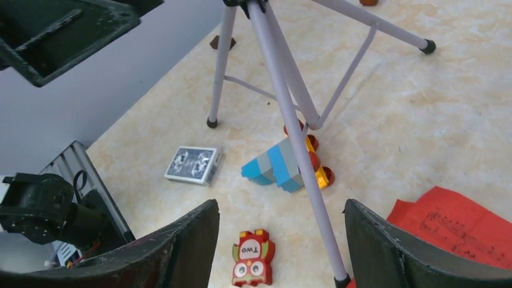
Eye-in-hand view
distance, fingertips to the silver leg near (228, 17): 244 mm
